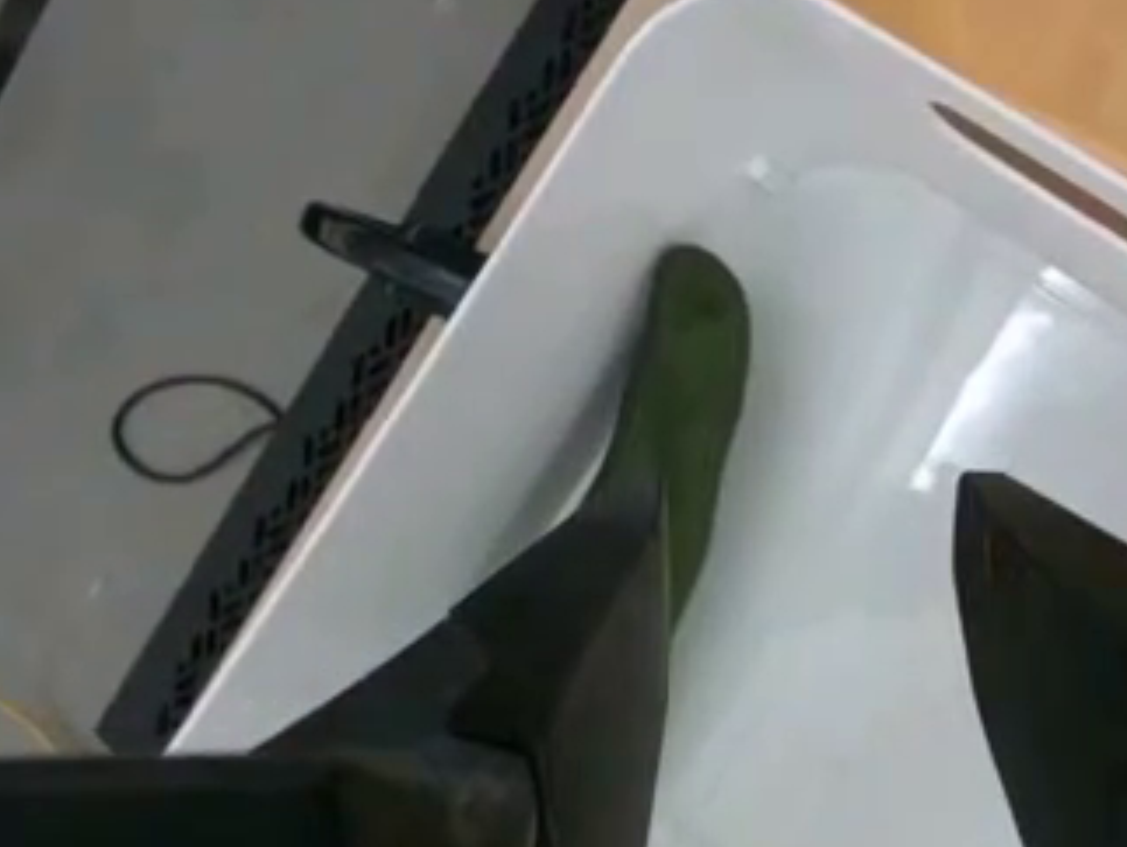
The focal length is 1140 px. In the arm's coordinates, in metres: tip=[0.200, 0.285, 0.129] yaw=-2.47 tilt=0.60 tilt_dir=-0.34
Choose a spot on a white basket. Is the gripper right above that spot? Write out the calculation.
White basket: pixel (981, 341)
Spot straight below the gripper: (979, 515)
Offset right in the image: about 0.002 m
Offset up in the image: about 0.036 m
Image right, in the arm's axes = (cos(yaw), sin(yaw)) = (cos(-2.47), sin(-2.47)) = (-0.783, -0.622)
Image up, in the arm's axes = (-sin(yaw), cos(yaw)) = (0.622, -0.783)
Move = offset right * image right + offset up * image up = 0.002 * (-0.783, -0.622) + 0.036 * (0.622, -0.783) = (0.021, -0.029) m
Goal = tip + move = (0.200, 0.285) + (0.021, -0.029) = (0.221, 0.256) m
Length of the move = sqrt(0.021^2 + (-0.029)^2) = 0.036 m
Lined up (within 0.02 m)? 0.036 >= 0.02, so no
